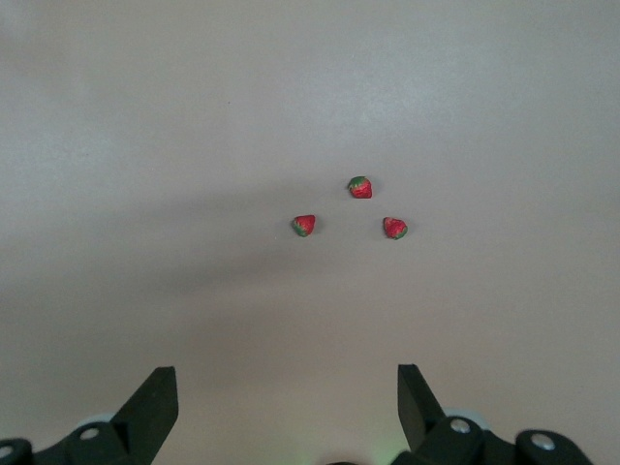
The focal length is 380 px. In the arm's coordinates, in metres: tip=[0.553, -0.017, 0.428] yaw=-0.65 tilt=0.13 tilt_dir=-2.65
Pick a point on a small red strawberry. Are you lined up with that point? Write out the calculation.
Small red strawberry: at (360, 186)
Spot straight below the gripper: (317, 207)
Error right in the picture ≈ 0.065 m
Error up in the picture ≈ 0.035 m
Picture right, in the arm's axes = (cos(yaw), sin(yaw)) = (cos(-0.65), sin(-0.65)) = (0.796, -0.605)
Picture up, in the arm's axes = (-sin(yaw), cos(yaw)) = (0.605, 0.796)
Move = error right · picture right + error up · picture up = 0.065 · (0.796, -0.605) + 0.035 · (0.605, 0.796) = (0.073, -0.011) m
New position = tip + move = (0.553, -0.017) + (0.073, -0.011) = (0.626, -0.028) m
Length of the move = √(0.073² + (-0.011)²) = 0.074 m
Lined up (within 0.02 m)? 0.074 ≥ 0.02, so no
